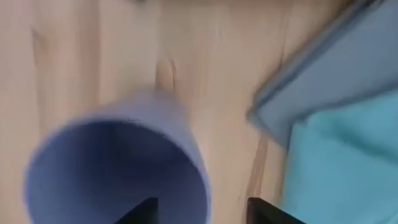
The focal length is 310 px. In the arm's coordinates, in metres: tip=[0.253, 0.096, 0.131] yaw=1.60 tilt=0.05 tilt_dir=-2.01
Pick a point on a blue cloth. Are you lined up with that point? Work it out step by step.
Blue cloth: at (370, 164)
Where the gripper would land: (205, 184)
Gap right in the image ≈ 0.122 m
Gap up in the image ≈ -0.025 m (as if seen from straight overhead; perspective puts the point's pixel above the landing spot)
Image right, in the arm's axes = (cos(yaw), sin(yaw)) = (cos(1.60), sin(1.60)) = (-0.029, 1.000)
Image up, in the arm's axes = (-sin(yaw), cos(yaw)) = (-1.000, -0.029)
Move = gap right × image right + gap up × image up = 0.122 × (-0.029, 1.000) + (-0.025) × (-1.000, -0.029) = (0.021, 0.123) m
New position = tip + move = (0.253, 0.096) + (0.021, 0.123) = (0.274, 0.219) m
Length of the move = √(0.021² + 0.123²) = 0.125 m
Lined up (within 0.02 m)? 0.125 ≥ 0.02, so no
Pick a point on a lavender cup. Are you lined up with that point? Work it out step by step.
Lavender cup: at (116, 190)
Where the gripper would land: (205, 184)
Gap right in the image ≈ -0.056 m
Gap up in the image ≈ -0.036 m
Image right, in the arm's axes = (cos(yaw), sin(yaw)) = (cos(1.60), sin(1.60)) = (-0.029, 1.000)
Image up, in the arm's axes = (-sin(yaw), cos(yaw)) = (-1.000, -0.029)
Move = gap right × image right + gap up × image up = -0.056 × (-0.029, 1.000) + (-0.036) × (-1.000, -0.029) = (0.038, -0.055) m
New position = tip + move = (0.253, 0.096) + (0.038, -0.055) = (0.291, 0.041) m
Length of the move = √(0.038² + (-0.055)²) = 0.067 m
Lined up (within 0.02 m)? 0.067 ≥ 0.02, so no
